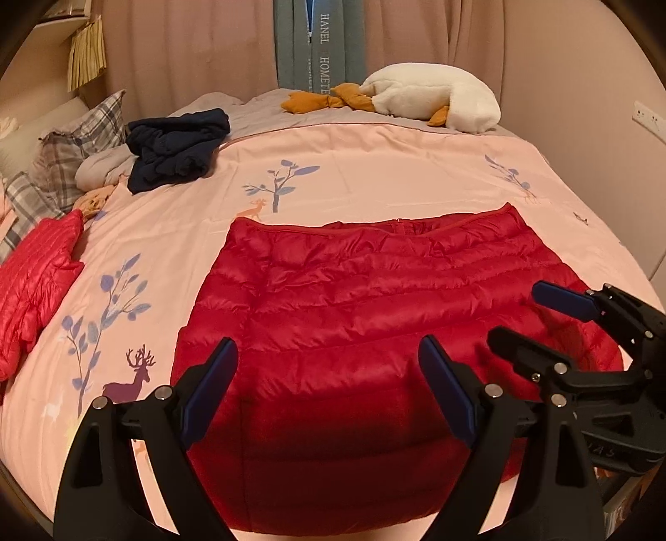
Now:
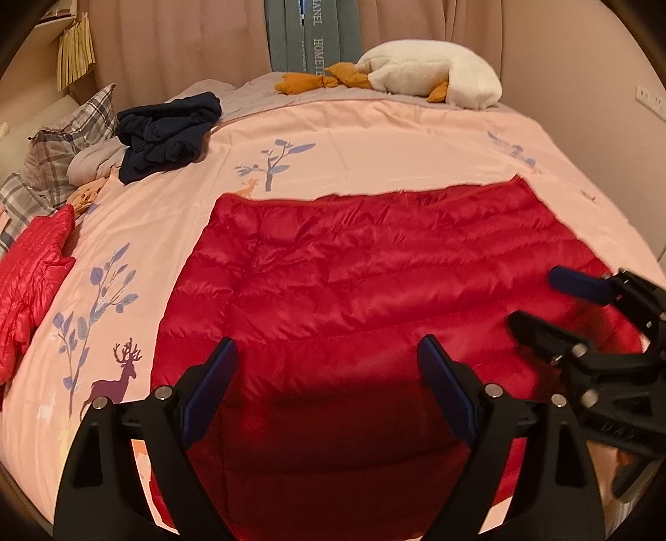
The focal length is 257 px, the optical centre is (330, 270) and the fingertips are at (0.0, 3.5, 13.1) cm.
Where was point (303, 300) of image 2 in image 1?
[312, 317]
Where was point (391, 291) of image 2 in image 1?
[386, 311]
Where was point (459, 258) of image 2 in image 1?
[445, 284]
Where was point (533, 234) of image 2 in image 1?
[516, 261]
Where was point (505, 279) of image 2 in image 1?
[485, 302]
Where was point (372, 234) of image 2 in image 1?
[371, 261]
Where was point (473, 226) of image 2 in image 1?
[461, 253]
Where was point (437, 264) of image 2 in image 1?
[426, 289]
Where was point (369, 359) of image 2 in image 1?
[368, 365]
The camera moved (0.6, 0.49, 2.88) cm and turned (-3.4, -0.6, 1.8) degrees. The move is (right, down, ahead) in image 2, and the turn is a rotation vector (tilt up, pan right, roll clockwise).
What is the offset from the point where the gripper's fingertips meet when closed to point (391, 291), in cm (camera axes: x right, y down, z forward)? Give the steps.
In image 1: (386, 311)
Lens distortion: small
Without the rotation = (386, 311) rotated by (3.4, 0.6, -1.8) degrees = (389, 294)
Disparity in y = 294 - 291 = 3 px, too small to triangulate
Depth by eye ~ 13.2 cm
Right of the camera = (x - centre x) * depth / focal length = (391 - 330) * 13.2 / 257 = 3.1 cm
Down from the camera = (y - centre y) * depth / focal length = (291 - 270) * 13.2 / 257 = 1.1 cm
From the fingertips = (right, down, depth) - fingertips = (3.1, 1.1, 13.2) - (0.0, 3.5, 13.1) = (3.1, -2.4, 0.1) cm
Between the fingers? no
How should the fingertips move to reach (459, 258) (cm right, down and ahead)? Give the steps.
In image 1: (445, 284)
Lens distortion: too large to triangulate
Depth by eye ~ 14.8 cm
Right of the camera ~ 8.1 cm
Down from the camera ~ -0.8 cm
From the fingertips = (right, down, depth) - fingertips = (8.1, -0.8, 14.8) - (0.0, 3.5, 13.1) = (8.1, -4.3, 1.7) cm
Between the fingers? no
